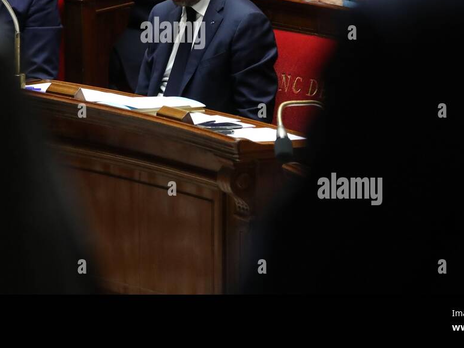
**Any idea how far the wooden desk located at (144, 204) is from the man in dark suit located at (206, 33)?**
approx. 63 cm

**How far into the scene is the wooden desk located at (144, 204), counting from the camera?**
approx. 454 cm

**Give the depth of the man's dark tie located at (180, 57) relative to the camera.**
approx. 496 cm

